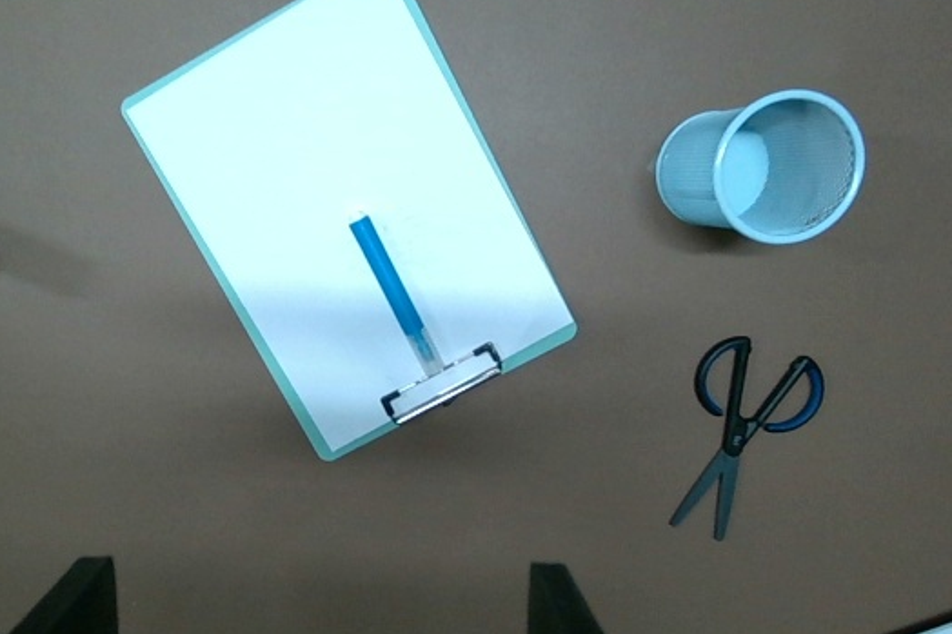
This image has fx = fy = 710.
Distance from the jaw tips to the clipboard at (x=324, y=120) along the approach axis?
14.4 inches
Which side of the fingers is the clipboard on, and how far over?
0.9 inches to the left
How far in front of the tool tip does the blue marker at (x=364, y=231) sit along the approach axis, ignoring sideways offset?
14.1 inches
For alignment with the blue marker, how should the TCP move across and up or down in its own frame?
0.2 inches to the right and 3.4 inches up
